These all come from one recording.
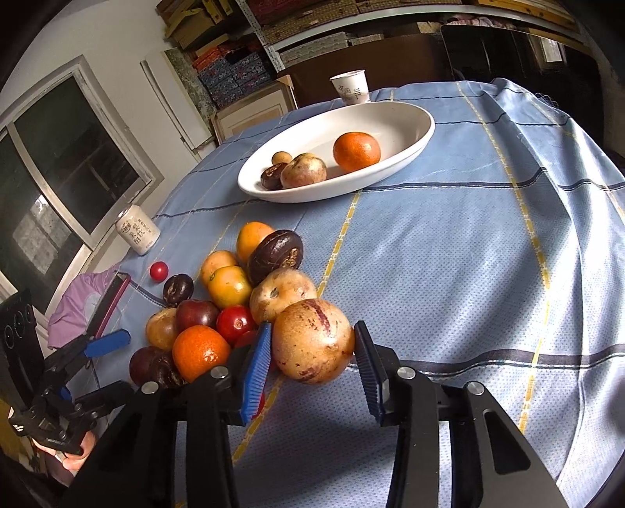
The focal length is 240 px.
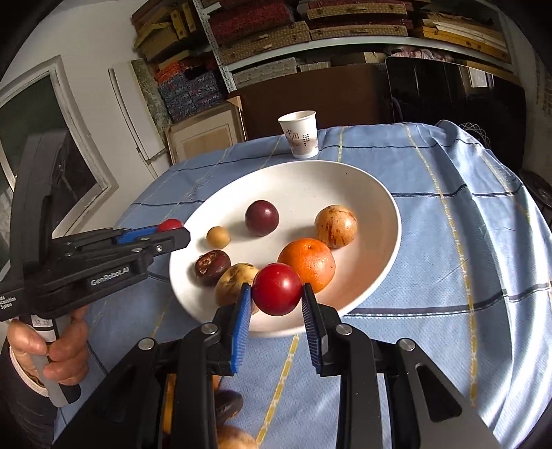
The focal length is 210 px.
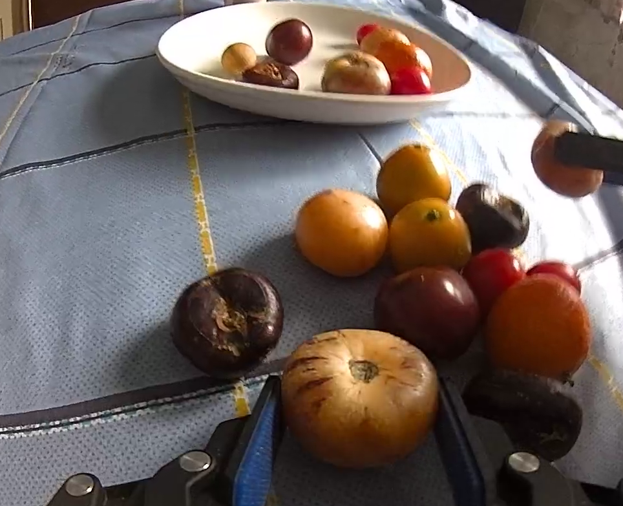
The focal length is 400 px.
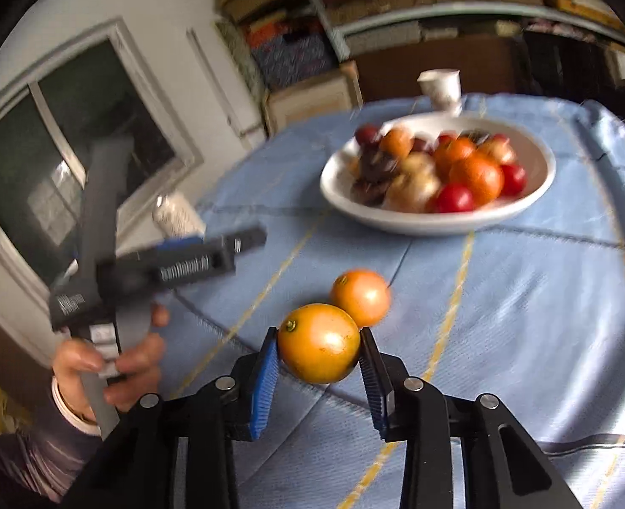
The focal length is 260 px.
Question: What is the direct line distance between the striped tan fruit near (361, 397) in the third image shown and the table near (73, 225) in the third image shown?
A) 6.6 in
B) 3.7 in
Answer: A) 6.6 in

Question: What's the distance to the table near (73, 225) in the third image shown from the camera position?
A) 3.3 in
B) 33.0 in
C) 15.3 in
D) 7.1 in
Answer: D) 7.1 in

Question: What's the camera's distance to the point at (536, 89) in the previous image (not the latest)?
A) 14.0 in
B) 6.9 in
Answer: A) 14.0 in

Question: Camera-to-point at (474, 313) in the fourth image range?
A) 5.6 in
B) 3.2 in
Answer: A) 5.6 in

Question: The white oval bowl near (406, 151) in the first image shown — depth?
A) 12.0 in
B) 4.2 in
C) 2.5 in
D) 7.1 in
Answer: D) 7.1 in

